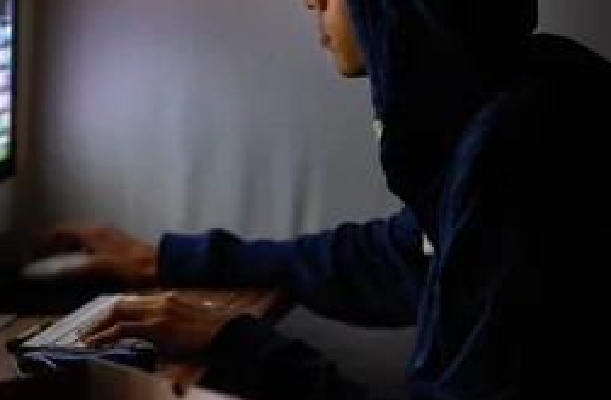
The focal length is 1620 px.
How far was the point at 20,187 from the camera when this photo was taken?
2512mm

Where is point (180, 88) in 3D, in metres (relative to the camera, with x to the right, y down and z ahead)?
(-0.19, -0.17, 2.45)

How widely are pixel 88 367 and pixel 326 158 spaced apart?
1.06 m

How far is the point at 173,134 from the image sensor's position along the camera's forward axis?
97.1 inches

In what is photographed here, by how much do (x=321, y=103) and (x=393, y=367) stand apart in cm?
43

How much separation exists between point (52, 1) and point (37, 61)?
0.32 feet

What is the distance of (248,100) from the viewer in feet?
8.02

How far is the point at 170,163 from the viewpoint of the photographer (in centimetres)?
248

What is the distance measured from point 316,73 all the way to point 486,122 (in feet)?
2.63

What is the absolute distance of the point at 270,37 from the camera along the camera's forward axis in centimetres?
242

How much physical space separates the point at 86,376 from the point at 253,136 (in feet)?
3.49

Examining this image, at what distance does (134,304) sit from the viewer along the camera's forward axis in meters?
1.82

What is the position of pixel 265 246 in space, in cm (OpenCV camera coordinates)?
(-5, 6, 218)

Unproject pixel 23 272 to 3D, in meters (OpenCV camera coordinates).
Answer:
(-0.38, 0.10, 2.16)

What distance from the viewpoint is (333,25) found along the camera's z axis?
1.95m

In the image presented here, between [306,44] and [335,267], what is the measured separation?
1.37 ft

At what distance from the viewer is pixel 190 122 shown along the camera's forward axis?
8.07ft

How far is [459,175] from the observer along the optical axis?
1.63m
